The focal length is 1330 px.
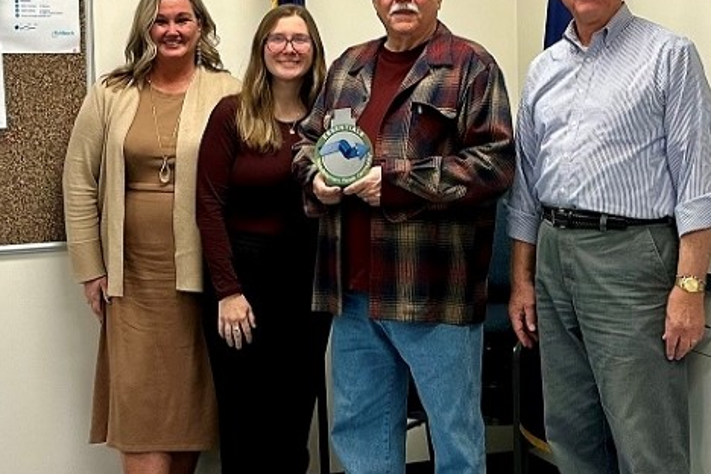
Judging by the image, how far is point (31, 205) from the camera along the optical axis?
390 cm

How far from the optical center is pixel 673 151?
2.86 m

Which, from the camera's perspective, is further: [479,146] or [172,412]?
[172,412]

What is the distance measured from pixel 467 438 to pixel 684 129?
2.97 ft

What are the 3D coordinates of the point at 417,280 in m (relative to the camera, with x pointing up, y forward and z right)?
(-0.10, 3.10, 0.14)

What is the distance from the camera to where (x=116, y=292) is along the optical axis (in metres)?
3.66

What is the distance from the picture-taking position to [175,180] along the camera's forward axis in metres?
3.61

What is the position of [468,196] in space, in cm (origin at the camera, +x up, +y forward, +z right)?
(9, 306, 26)

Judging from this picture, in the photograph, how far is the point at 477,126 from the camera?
3.11m

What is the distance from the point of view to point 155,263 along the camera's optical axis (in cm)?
366

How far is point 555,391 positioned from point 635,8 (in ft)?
3.99

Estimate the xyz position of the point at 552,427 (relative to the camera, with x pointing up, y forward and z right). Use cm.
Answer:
(-45, 311, 46)

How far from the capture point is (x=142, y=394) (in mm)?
3713

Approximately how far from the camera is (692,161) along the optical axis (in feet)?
9.29

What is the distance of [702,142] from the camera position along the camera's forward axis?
2.82 metres

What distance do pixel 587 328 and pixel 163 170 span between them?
4.26 ft

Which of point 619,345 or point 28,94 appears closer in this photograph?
point 619,345

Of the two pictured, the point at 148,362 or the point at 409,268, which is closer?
the point at 409,268

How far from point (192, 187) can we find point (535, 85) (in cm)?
101

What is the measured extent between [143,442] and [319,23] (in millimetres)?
1406

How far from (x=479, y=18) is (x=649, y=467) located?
193cm
